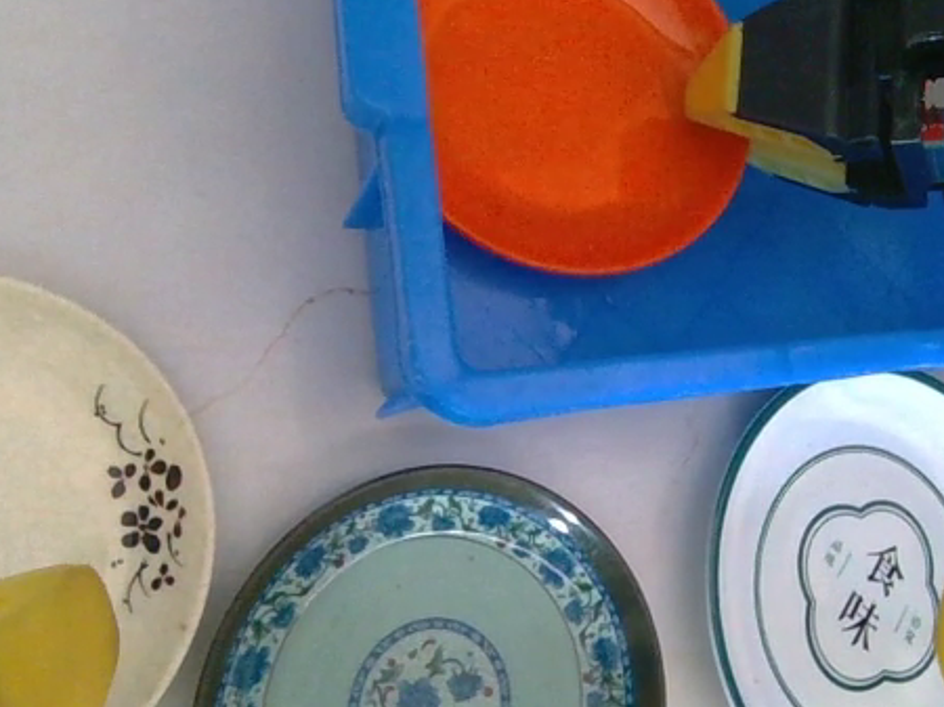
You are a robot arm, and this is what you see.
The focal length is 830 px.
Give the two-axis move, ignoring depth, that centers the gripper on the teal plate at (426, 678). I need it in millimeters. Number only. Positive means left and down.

[30, 153]

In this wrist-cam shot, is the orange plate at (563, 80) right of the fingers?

yep

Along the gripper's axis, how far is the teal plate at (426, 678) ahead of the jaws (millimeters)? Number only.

116

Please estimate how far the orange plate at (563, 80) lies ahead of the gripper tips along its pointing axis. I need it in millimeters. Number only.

257

